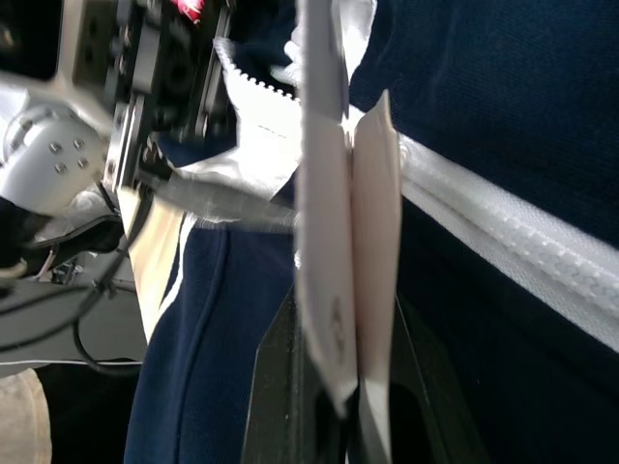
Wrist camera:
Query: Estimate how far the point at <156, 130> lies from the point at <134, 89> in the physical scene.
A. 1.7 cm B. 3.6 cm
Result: A
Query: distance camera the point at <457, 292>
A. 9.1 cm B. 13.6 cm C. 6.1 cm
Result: A
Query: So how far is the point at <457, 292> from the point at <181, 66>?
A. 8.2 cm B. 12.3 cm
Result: B
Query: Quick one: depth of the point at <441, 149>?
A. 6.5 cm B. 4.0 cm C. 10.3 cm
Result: C
